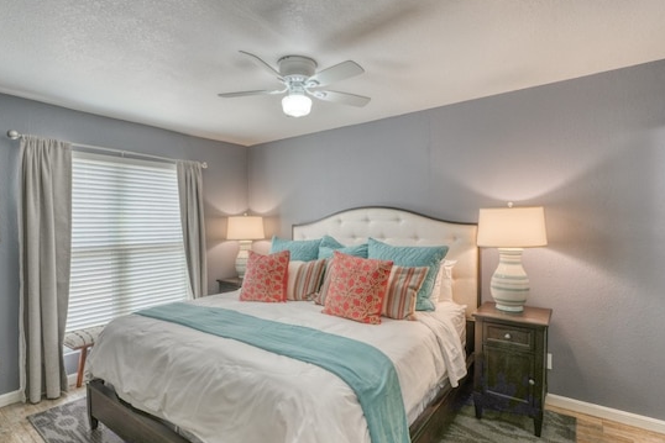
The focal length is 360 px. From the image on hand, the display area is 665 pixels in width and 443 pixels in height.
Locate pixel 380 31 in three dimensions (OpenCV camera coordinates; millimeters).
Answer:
(259, -1047, 2053)

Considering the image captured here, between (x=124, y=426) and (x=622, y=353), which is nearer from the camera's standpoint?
(x=124, y=426)

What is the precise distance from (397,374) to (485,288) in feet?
5.38

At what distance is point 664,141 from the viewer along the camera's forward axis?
247cm

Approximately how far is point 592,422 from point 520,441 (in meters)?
0.66

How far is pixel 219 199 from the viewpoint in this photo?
176 inches

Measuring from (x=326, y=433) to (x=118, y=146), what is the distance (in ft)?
11.2

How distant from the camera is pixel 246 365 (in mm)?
1616

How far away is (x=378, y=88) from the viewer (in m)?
2.90

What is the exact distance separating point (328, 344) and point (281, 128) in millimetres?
2808

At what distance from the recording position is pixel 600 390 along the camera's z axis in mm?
2625

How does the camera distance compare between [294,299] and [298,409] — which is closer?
[298,409]

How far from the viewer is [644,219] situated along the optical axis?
2514mm

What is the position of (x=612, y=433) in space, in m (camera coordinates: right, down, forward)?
(1.86, 1.41, 2.42)

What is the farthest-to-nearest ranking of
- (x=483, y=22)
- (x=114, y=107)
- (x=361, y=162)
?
(x=361, y=162), (x=114, y=107), (x=483, y=22)

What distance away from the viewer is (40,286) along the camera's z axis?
2.86 m

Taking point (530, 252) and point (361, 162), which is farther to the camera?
point (361, 162)

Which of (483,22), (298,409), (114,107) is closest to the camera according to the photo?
(298,409)

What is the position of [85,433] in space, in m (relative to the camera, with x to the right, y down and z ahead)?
(-1.65, 1.42, 2.32)

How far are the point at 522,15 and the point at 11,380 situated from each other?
14.2 ft

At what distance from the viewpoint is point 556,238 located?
9.20 feet

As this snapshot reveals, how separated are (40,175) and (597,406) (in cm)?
464

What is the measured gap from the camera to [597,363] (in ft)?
8.66
